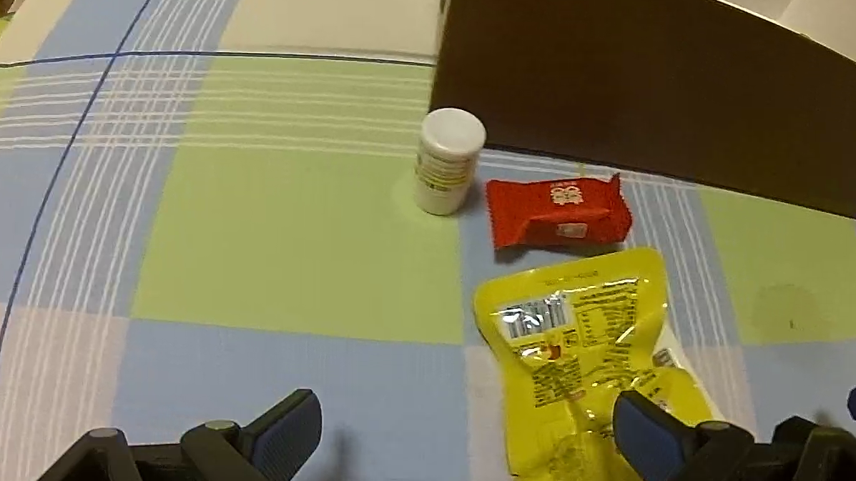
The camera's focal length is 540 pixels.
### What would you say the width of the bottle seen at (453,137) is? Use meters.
0.025 m

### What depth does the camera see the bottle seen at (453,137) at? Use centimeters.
21.8 cm

